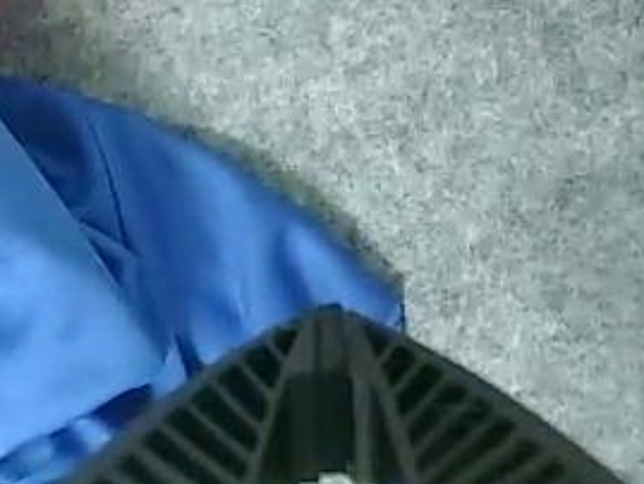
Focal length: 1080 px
Which is the more faraway one, the surface at (456, 63) or the surface at (511, 442)?

The surface at (456, 63).

please estimate depth for the surface at (262, 10)

25.2 centimetres.

Say which is more distant from the camera: the surface at (484, 190) or the surface at (41, 245).

The surface at (484, 190).

